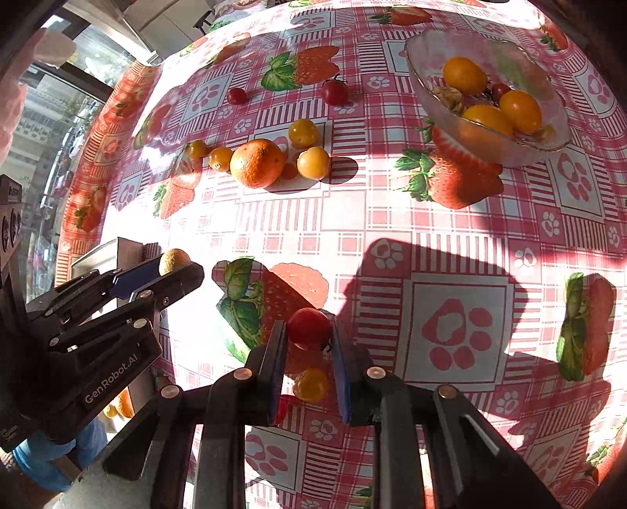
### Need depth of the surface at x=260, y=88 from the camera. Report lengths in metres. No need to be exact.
0.20 metres.

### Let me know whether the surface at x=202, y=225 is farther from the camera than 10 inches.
No.

